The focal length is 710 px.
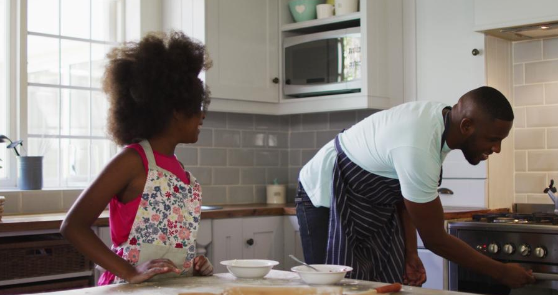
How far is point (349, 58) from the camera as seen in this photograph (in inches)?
142

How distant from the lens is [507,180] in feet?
11.1

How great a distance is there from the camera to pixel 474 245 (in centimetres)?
289

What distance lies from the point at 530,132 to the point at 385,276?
1.45m

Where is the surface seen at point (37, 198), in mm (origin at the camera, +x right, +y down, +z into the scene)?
(-1118, 234, 3304)

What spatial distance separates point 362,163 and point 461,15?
1.43m

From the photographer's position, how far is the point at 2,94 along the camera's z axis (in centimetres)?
342

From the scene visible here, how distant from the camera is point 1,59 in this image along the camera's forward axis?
3.44 m

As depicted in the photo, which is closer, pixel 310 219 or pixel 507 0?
pixel 310 219

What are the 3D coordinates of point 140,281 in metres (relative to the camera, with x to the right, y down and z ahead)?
(-0.33, 0.32, 1.69)

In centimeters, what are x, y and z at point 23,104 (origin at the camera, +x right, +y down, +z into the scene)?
(-122, -21, 343)

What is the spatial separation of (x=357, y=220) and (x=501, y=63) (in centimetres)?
147

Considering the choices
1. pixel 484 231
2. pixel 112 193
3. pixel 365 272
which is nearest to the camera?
pixel 112 193

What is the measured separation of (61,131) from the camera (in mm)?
3590

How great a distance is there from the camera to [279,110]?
3.93 m

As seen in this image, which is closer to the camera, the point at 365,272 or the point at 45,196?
the point at 365,272

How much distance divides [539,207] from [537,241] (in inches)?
25.8

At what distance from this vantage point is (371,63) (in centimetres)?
354

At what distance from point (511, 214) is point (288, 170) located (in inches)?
62.3

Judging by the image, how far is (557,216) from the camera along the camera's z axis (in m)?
2.93

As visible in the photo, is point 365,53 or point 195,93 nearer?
point 195,93

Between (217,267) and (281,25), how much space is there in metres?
1.42

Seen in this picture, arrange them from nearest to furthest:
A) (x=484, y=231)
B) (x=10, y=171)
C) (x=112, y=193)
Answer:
1. (x=112, y=193)
2. (x=484, y=231)
3. (x=10, y=171)
